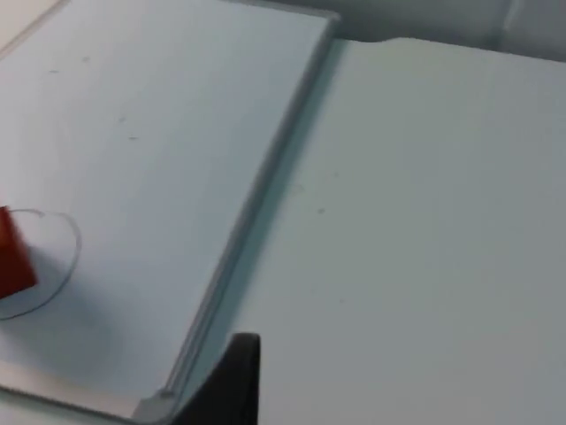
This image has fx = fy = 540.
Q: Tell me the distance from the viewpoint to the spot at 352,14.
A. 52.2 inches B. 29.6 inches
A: B
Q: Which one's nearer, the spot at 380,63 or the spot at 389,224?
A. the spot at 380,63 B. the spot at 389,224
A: B
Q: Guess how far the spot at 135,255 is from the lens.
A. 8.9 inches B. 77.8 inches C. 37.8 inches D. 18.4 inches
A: D
